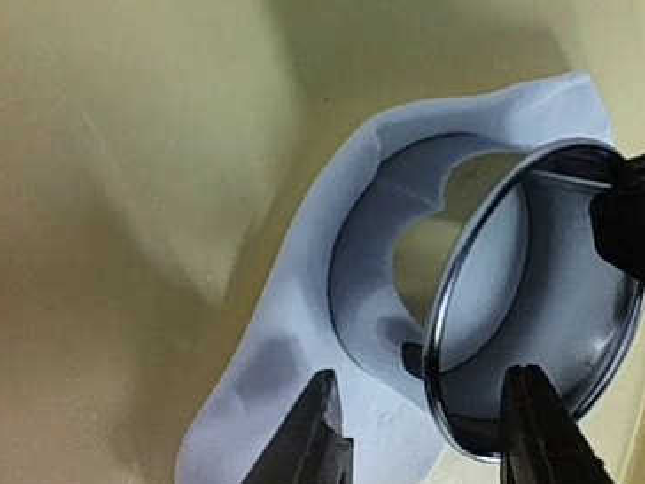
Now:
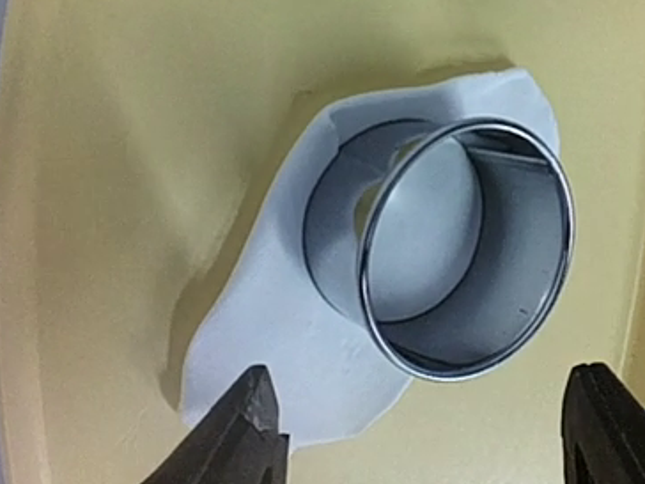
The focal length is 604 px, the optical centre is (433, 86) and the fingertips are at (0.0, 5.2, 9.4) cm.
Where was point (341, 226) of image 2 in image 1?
[377, 272]
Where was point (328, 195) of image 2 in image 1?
[363, 233]
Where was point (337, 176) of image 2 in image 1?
[374, 208]
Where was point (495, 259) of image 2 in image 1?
[546, 303]
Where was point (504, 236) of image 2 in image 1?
[558, 276]
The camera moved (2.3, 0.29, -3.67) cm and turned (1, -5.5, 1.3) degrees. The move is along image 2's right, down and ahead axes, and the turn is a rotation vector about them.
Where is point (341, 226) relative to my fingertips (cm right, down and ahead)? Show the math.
In image 1: (377, 272)
Lens distortion: small
Without the rotation = (377, 272) rotated by (-1, 5.5, -1.3) degrees = (439, 283)
Shift in x = 439 - 341 = 98 px
Pixels from centre = 439 - 433 = 6 px
Depth = (focal length × move right - pixels from centre × move ahead) / shift = (604 × 2.3 - 6 × (-3.67)) / 98 = (1389.2 - (-22.02)) / 98 = 1411.22 / 98 = 14.4 cm
Right of the camera = (x - centre x) × depth / focal length = (341 - 433) × 14.4 / 604 = -2.2 cm
Down from the camera = (y - centre y) × depth / focal length = (226 - 86) × 14.4 / 604 = 3.3 cm
Offset = (right, down, depth) - fingertips = (-2.2, 3.3, 14.4) - (0.0, 5.2, 9.4) = (-2.2, -1.9, 5.0) cm
Between the fingers? no
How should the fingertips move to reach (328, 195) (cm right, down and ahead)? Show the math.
In image 1: (363, 233)
Lens distortion: small
Without the rotation = (363, 233) rotated by (-1, 5.5, -1.3) degrees = (425, 244)
Shift in x = 425 - 328 = 97 px
Pixels from centre = 425 - 433 = -8 px
Depth = (focal length × move right - pixels from centre × move ahead) / shift = (604 × 2.3 - (-8) × (-3.67)) / 97 = (1389.2 - 29.36) / 97 = 1359.84 / 97 = 14.0 cm
Right of the camera = (x - centre x) × depth / focal length = (328 - 433) × 14.0 / 604 = -2.4 cm
Down from the camera = (y - centre y) × depth / focal length = (195 - 86) × 14.0 / 604 = 2.5 cm
Offset = (right, down, depth) - fingertips = (-2.4, 2.5, 14.0) - (0.0, 5.2, 9.4) = (-2.4, -2.7, 4.6) cm
Between the fingers? no
